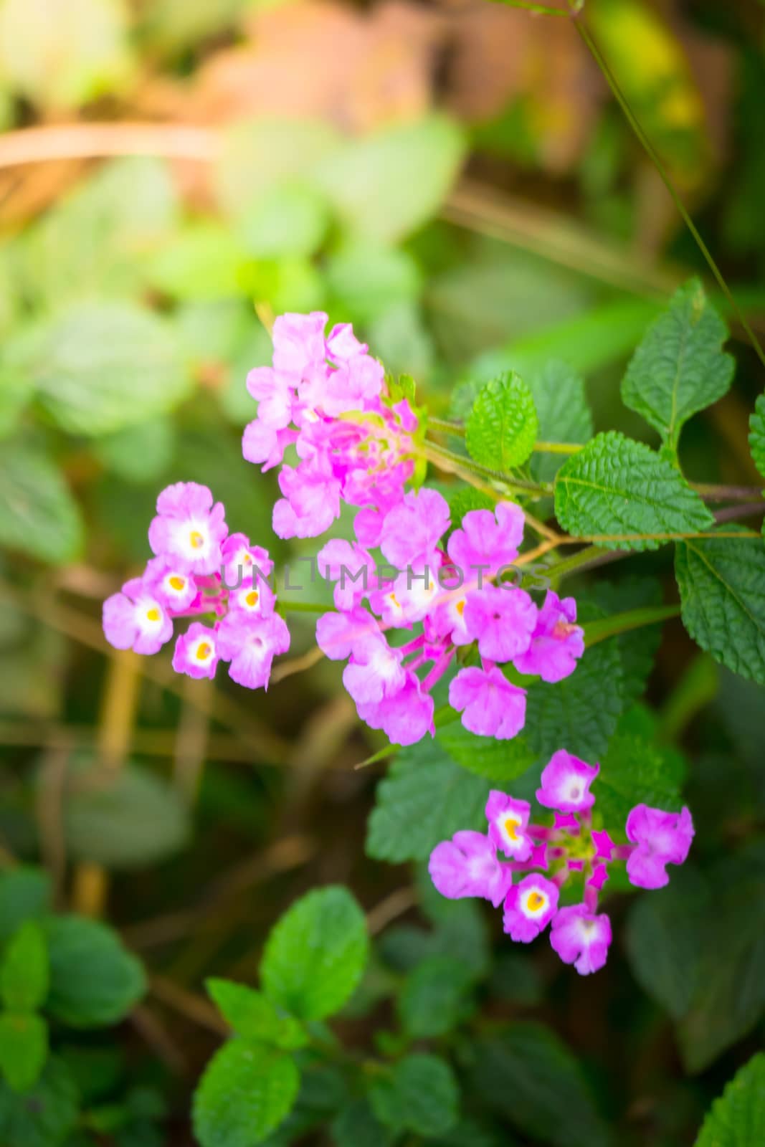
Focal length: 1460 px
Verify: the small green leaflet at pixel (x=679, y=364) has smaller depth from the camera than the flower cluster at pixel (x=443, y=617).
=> No
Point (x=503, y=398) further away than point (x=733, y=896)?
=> No
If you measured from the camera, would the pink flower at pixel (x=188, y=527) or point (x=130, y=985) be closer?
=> The pink flower at pixel (x=188, y=527)
